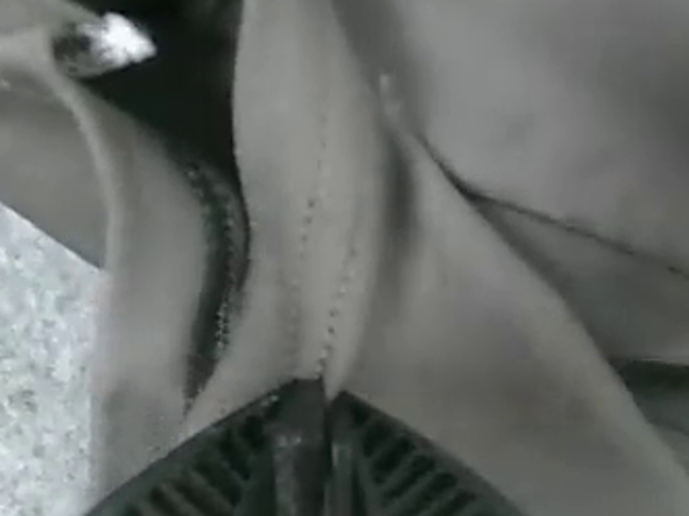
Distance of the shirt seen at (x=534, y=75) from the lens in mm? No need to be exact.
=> about 137 mm
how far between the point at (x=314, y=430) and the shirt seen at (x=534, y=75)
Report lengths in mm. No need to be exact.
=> about 60 mm
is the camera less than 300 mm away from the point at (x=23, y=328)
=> yep
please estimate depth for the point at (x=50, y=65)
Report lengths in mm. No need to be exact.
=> about 122 mm
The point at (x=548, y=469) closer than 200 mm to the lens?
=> yep
